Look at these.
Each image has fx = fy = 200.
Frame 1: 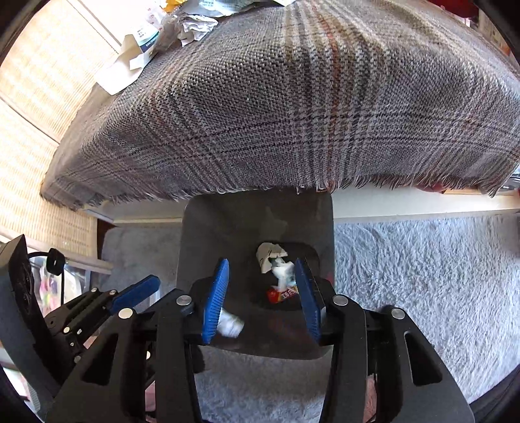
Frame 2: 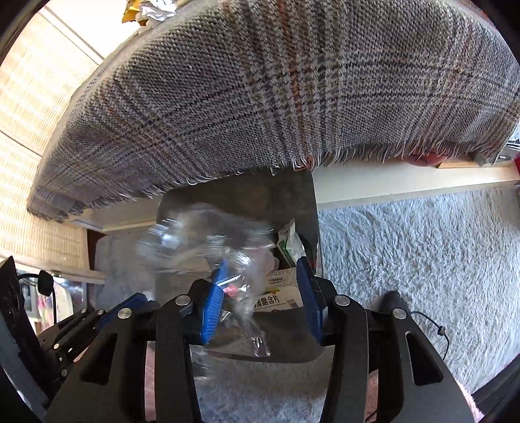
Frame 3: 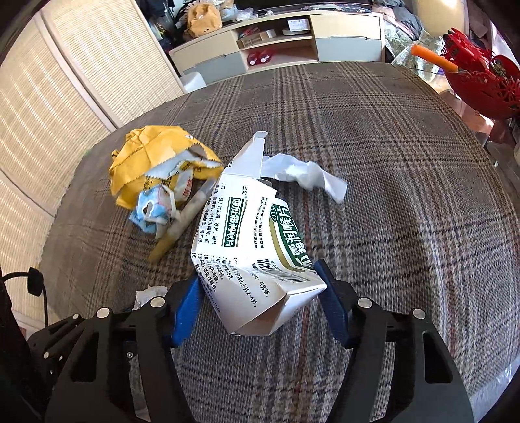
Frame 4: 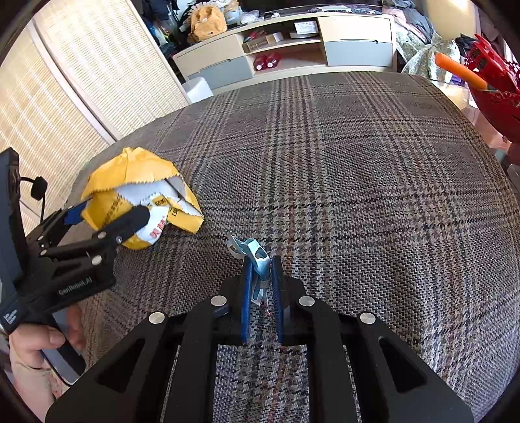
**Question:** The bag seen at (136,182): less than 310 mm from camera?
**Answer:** Yes.

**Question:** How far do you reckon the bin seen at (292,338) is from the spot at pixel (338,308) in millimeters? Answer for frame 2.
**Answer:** It's about 108 mm.

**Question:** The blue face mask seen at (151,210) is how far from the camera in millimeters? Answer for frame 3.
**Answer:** Roughly 146 mm from the viewpoint.

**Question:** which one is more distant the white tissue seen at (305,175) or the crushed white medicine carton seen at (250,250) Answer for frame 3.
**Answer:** The more distant is the white tissue.

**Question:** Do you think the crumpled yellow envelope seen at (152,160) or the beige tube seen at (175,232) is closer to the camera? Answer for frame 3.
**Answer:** Pretty sure it's the crumpled yellow envelope.

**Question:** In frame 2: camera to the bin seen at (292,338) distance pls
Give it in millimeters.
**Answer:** Depth: 148 mm.

